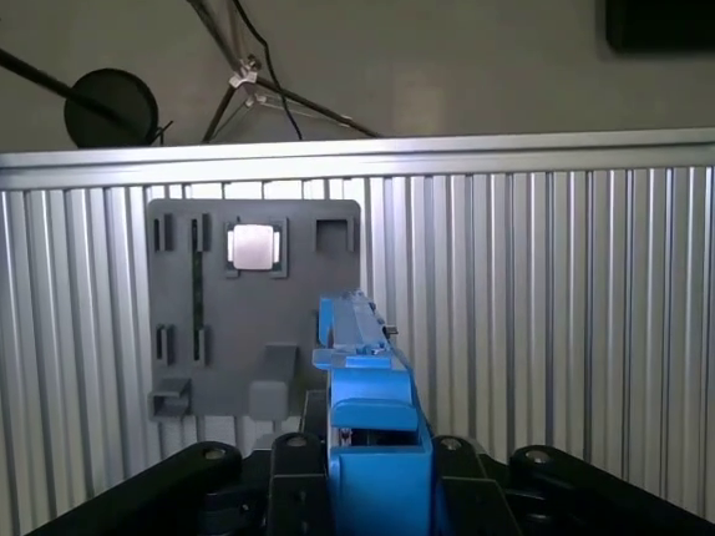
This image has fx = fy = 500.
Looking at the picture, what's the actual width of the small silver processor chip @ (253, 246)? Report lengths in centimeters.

4.6

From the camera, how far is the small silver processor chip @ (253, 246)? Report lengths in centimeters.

47.2

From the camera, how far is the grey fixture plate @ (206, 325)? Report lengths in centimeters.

48.3

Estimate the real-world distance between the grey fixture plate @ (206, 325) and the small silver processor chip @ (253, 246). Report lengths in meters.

0.092

